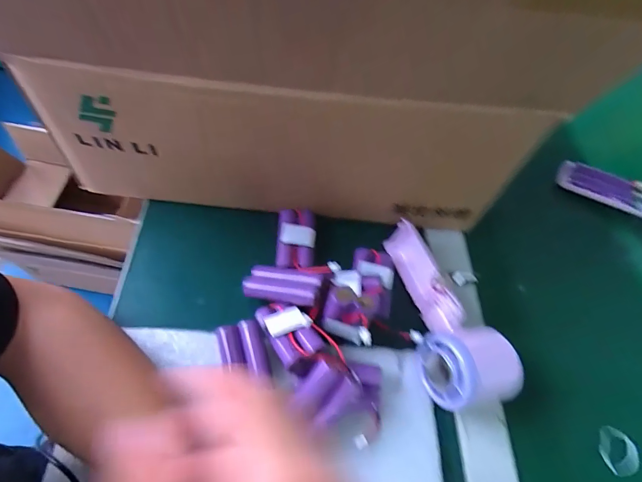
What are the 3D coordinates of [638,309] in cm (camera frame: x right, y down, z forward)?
(39.9, 8.6, 50.6)

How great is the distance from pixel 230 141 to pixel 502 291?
0.465 metres

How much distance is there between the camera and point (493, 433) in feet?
1.033

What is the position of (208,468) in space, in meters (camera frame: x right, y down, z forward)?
(-0.078, 0.156, 0.254)

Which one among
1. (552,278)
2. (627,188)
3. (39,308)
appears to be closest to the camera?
(39,308)

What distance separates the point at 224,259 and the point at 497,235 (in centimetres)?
38.7

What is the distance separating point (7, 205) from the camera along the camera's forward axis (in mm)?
710

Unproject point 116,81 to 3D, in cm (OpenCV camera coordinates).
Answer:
(-14.1, -10.9, 24.9)

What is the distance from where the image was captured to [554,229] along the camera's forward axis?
53.1cm

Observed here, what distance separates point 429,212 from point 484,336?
12.7 centimetres

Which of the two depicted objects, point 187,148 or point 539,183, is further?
point 539,183

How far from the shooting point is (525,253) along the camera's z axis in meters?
0.555

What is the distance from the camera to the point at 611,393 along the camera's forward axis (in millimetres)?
507

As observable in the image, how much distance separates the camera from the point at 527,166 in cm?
50.1

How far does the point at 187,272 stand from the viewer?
1.441 feet

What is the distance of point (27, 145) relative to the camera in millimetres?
858

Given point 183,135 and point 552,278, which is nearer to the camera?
point 183,135

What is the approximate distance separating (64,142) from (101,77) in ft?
0.324

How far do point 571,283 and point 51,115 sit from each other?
24.75 inches

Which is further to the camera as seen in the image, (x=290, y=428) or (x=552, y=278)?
(x=552, y=278)

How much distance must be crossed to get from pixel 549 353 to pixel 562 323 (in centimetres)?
4.5

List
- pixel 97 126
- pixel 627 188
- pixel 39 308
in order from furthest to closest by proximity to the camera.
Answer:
pixel 627 188
pixel 97 126
pixel 39 308

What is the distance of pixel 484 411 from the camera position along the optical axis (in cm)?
32.0
